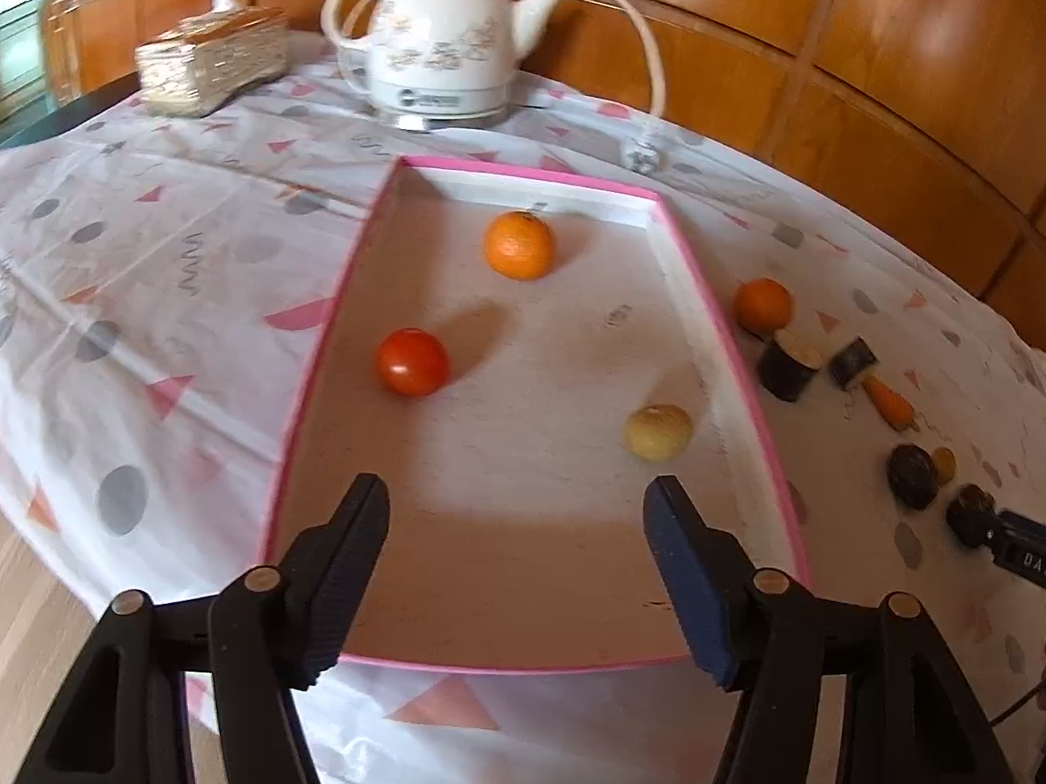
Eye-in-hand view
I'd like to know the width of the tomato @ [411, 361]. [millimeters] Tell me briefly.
For the tomato @ [411, 361], the width is 31 millimeters.
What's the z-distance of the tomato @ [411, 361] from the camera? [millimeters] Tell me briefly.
The distance between the lens and the tomato @ [411, 361] is 192 millimeters.
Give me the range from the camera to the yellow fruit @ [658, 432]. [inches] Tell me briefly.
The camera is separated from the yellow fruit @ [658, 432] by 7.5 inches.
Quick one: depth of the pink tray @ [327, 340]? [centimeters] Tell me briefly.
The camera sees the pink tray @ [327, 340] at a depth of 19.1 centimeters.
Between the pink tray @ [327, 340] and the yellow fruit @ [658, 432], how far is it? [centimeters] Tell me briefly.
The straight-line distance between the yellow fruit @ [658, 432] and the pink tray @ [327, 340] is 14.0 centimeters.
